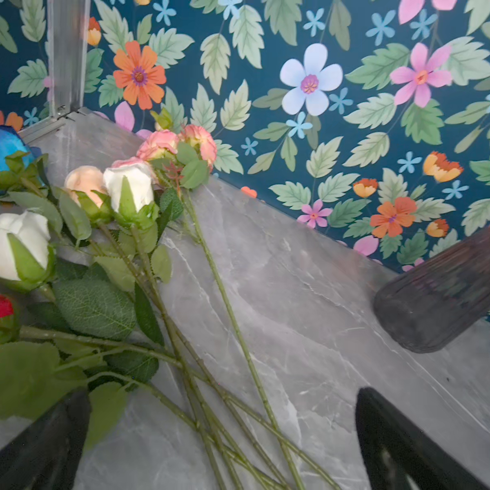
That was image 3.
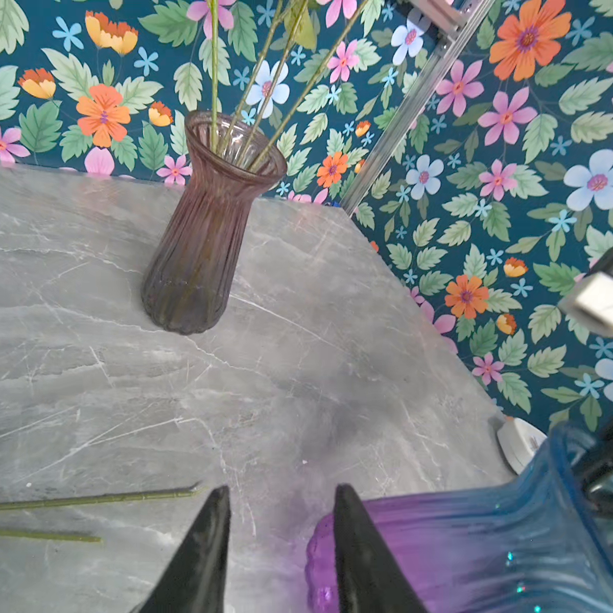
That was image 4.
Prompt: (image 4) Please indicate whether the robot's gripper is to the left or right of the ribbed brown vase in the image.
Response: right

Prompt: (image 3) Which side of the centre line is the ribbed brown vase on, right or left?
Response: right

